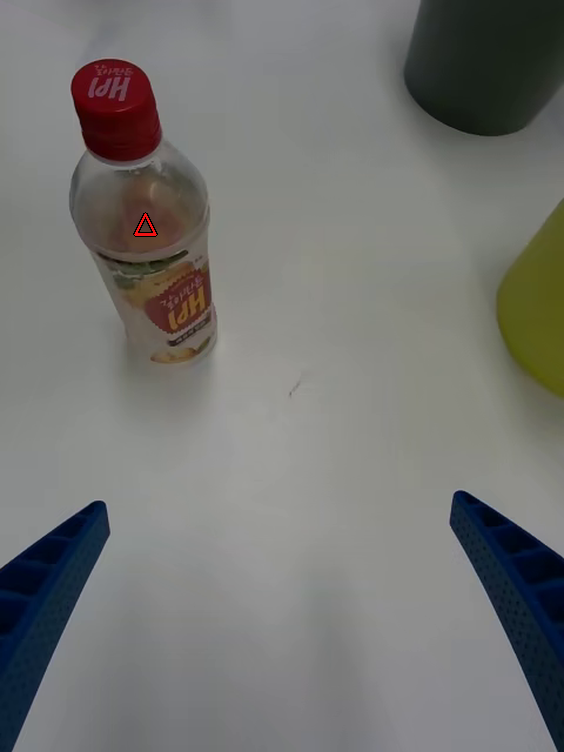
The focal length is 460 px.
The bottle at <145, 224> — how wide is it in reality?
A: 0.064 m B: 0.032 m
A
